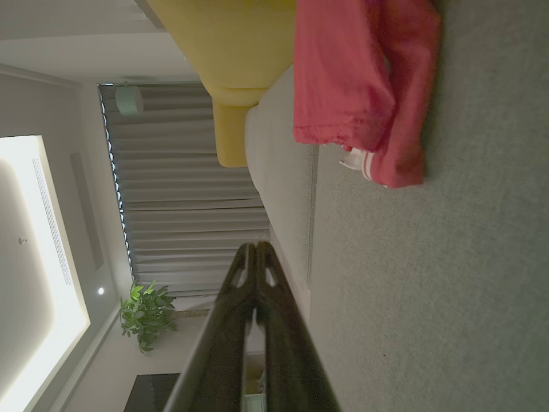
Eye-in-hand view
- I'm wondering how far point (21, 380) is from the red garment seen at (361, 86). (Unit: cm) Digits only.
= 362.5
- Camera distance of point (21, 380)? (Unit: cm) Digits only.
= 226.5
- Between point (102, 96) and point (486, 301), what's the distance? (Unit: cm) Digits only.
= 407.2
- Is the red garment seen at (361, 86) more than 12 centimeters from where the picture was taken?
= Yes.
